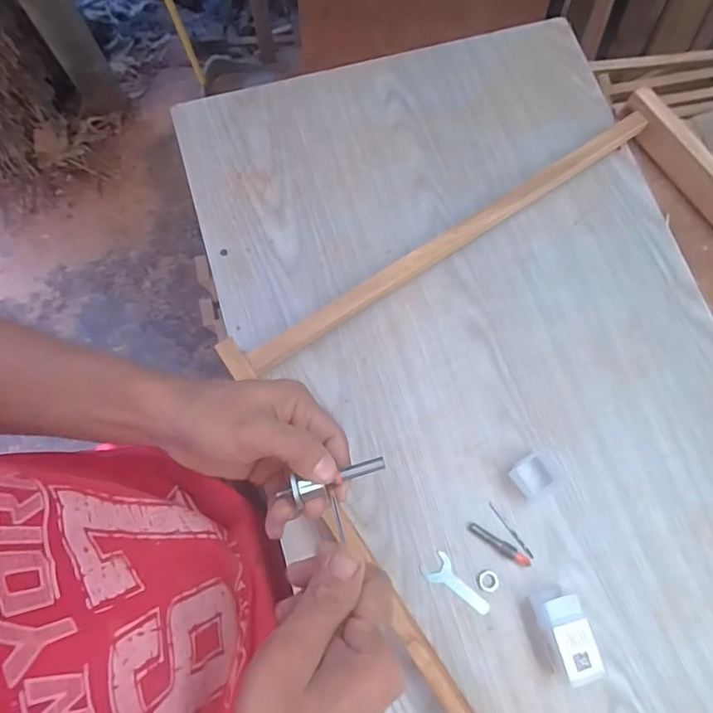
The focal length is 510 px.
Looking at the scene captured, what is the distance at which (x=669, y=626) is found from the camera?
18.05 inches

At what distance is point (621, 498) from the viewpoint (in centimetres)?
48.8

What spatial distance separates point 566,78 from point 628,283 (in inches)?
9.56

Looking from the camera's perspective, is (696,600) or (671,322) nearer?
(696,600)

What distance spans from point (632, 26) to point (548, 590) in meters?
1.73

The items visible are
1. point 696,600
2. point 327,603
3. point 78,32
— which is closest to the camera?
point 327,603

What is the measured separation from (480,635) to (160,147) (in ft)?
4.96

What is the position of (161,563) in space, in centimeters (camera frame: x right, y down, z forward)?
(-12.8, 13.6, 33.7)

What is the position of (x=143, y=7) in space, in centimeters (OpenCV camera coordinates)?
(-69.5, -114.0, 167.8)

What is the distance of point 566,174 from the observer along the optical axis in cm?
53.9

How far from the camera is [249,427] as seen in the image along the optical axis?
0.30 meters

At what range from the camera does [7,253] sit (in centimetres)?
147.7

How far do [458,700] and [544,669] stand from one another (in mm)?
98

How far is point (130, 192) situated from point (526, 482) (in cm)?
139.6

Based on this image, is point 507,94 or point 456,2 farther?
point 456,2

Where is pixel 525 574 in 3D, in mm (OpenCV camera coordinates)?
(152, 197, 462)

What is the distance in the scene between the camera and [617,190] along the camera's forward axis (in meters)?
0.56

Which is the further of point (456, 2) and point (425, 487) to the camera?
point (456, 2)

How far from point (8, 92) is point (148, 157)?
35.9cm

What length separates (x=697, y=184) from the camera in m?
0.56

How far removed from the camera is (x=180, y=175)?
1.47 meters

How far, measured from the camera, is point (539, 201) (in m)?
0.54

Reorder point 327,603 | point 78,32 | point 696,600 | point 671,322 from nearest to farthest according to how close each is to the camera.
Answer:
point 327,603 < point 696,600 < point 671,322 < point 78,32
